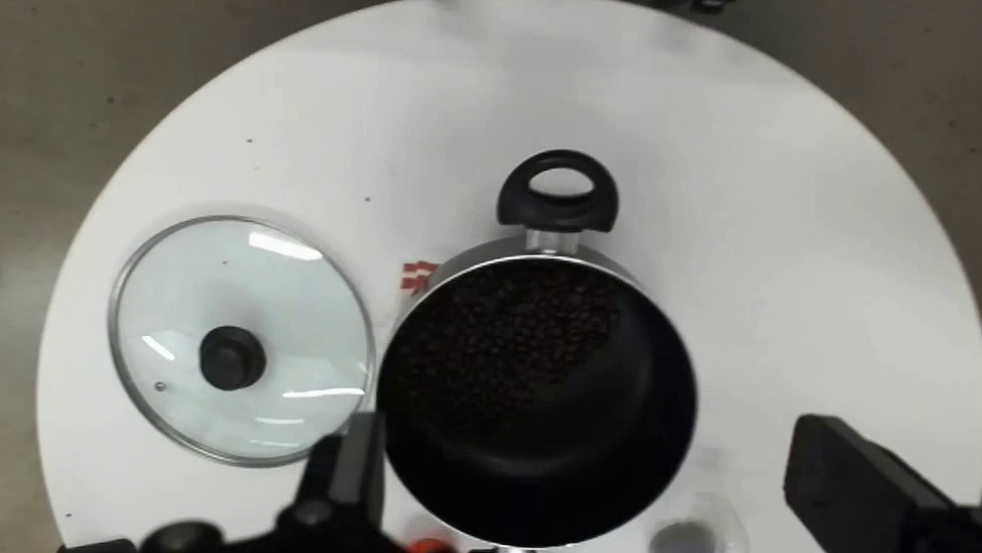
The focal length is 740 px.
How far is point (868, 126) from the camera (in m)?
1.24
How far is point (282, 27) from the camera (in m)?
1.29
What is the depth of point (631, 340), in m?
0.62
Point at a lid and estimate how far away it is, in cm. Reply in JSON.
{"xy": [233, 349], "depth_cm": 62.9}
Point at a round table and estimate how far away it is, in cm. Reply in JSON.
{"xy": [807, 254], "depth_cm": 61.9}
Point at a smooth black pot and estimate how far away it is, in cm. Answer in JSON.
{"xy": [581, 427], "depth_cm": 66.1}
